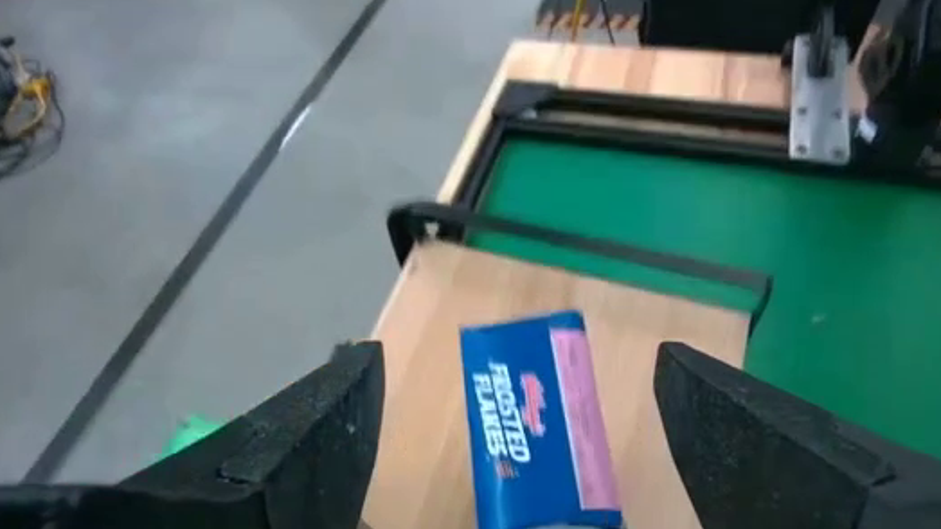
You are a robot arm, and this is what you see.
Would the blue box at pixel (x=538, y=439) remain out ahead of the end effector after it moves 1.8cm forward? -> Yep
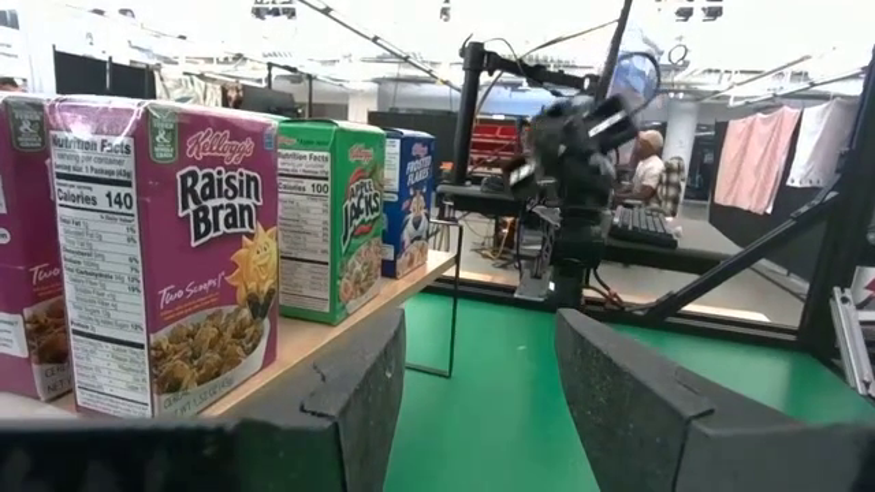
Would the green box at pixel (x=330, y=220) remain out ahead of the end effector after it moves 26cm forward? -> Nope
